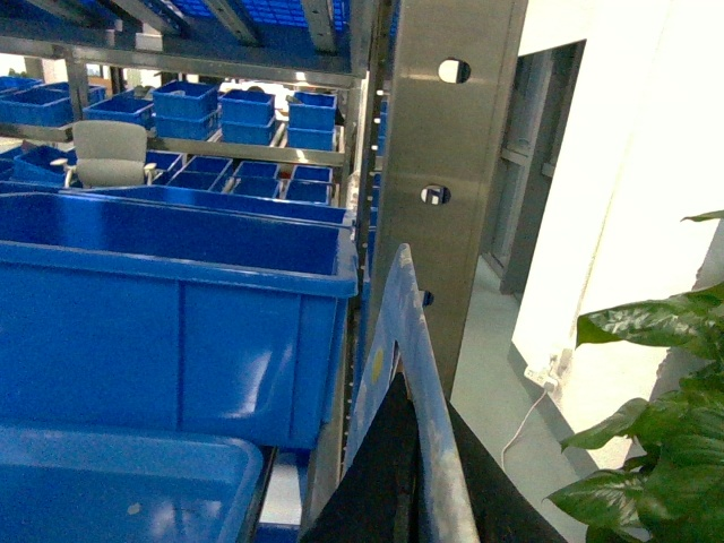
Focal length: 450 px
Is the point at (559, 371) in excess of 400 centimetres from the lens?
no
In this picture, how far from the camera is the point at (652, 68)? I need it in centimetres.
Maybe 130.5 centimetres.
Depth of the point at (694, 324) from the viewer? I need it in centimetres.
The depth is 83.6 centimetres.
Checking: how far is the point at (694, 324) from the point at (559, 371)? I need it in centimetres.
Estimated: 94.9 centimetres.
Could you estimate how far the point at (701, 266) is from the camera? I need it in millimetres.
Looks like 1128 millimetres.
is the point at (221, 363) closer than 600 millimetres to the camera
yes
